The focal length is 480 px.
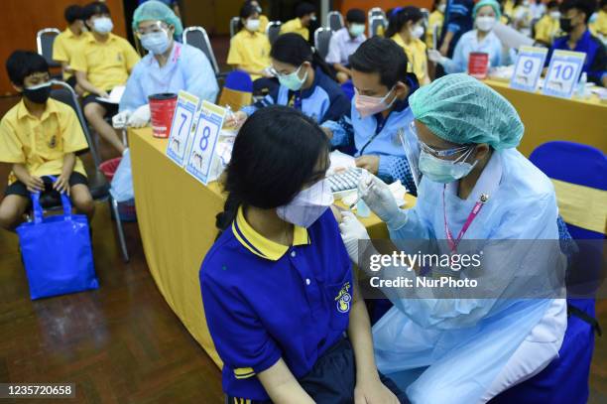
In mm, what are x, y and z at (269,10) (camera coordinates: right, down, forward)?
(-843, -4714, 11734)

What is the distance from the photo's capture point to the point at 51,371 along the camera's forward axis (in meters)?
1.96

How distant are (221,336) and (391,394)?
451 millimetres

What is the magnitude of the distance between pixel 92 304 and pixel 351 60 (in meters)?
1.71

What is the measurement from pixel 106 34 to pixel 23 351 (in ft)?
9.61

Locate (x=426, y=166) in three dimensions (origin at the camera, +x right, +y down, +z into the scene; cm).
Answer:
(32, -9, 125)

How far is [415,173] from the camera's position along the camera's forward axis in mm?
1417

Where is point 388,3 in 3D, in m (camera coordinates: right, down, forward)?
(1.67, -3.92, 9.41)

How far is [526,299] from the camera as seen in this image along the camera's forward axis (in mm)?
1173

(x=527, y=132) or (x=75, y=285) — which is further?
(x=527, y=132)

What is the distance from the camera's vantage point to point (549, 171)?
169 centimetres

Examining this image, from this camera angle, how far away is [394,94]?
1870mm

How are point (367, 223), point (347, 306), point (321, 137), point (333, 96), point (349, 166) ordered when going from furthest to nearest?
1. point (333, 96)
2. point (349, 166)
3. point (367, 223)
4. point (347, 306)
5. point (321, 137)

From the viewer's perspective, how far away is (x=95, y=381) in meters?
1.90

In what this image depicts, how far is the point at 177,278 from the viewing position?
2.16 meters

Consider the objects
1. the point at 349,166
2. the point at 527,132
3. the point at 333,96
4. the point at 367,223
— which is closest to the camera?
the point at 367,223

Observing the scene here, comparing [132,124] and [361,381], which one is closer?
[361,381]

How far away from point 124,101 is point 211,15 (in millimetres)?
9503

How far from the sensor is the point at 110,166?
125 inches

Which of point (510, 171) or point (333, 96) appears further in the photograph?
point (333, 96)

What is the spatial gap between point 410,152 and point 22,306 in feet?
6.77

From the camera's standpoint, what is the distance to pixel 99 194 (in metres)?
2.69

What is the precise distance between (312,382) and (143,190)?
1.64 meters
